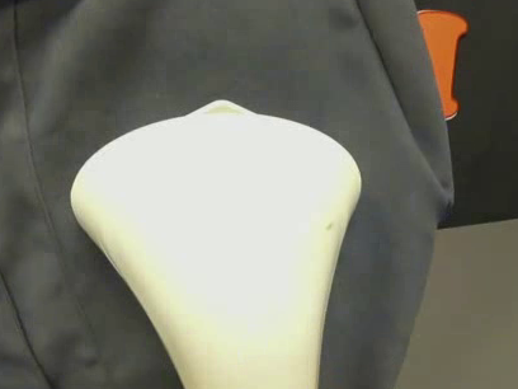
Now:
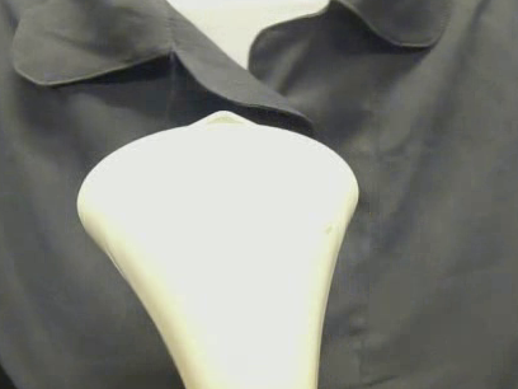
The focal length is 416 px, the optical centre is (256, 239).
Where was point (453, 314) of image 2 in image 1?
hidden
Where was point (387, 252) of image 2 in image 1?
[78, 267]
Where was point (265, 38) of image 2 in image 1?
out of view
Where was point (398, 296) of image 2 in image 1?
[117, 324]
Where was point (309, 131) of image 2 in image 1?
out of view
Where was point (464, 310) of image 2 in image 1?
hidden
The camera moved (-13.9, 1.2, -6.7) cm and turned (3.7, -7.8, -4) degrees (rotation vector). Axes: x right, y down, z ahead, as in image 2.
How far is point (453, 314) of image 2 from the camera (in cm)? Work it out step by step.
Match in image 1: hidden, so can't triangulate
Depth ~ 27.1 cm
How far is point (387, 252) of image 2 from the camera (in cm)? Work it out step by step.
Match in image 1: (78, 267)
Lens distortion: too large to triangulate
Depth ~ 25.1 cm
